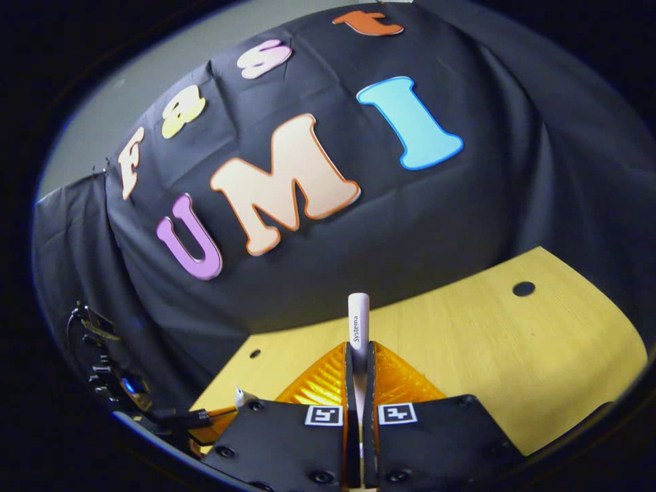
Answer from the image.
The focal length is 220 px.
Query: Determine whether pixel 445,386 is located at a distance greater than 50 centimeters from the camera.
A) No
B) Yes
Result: A
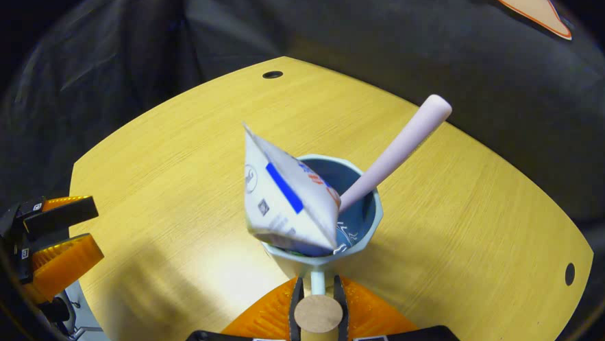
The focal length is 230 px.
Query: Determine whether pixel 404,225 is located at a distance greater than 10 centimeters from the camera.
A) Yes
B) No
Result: A
